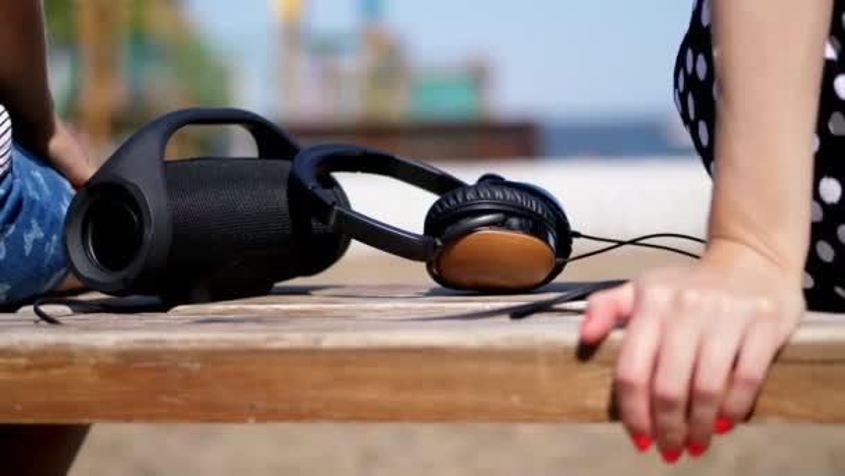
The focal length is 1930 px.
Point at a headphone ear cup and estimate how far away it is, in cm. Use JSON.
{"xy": [496, 244], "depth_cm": 119.1}
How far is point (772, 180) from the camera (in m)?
0.94
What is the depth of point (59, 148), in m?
1.40
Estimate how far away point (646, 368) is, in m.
0.90
